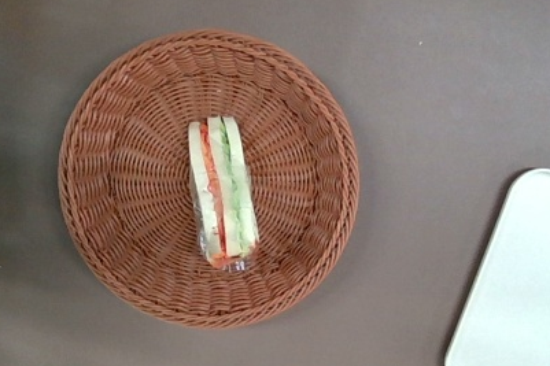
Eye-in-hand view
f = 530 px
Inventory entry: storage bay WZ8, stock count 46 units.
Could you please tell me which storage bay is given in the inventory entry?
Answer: Storage bay WZ8.
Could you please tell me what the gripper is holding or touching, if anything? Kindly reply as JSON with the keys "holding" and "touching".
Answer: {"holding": null, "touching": null}
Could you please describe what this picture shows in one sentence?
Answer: A wrapped sandwich lies in a round, brown woven basket on a grey-brown surface, with part of a pale tray visible at the right edge.
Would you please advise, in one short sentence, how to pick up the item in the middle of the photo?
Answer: Grip it gently by its sides so that it isn't squashed.
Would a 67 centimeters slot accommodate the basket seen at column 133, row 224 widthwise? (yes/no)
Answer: Yes.
